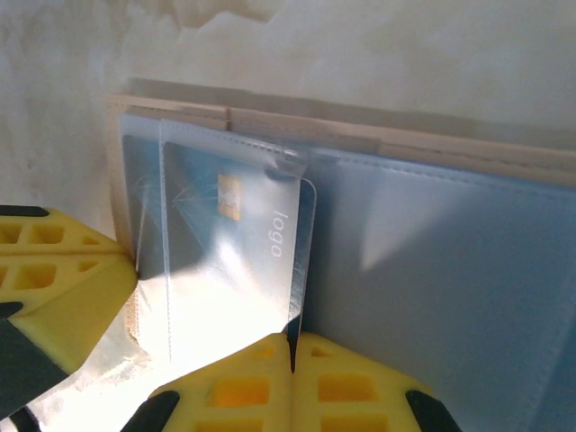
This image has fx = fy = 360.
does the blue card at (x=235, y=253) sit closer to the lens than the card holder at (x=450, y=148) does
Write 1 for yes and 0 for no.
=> 0
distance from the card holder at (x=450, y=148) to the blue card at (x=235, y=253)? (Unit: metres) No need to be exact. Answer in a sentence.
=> I'd say 0.06 m.
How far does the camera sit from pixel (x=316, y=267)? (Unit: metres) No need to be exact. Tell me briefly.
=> About 0.09 m from the camera.
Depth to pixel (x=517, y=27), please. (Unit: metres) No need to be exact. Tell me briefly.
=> Roughly 0.06 m from the viewpoint.
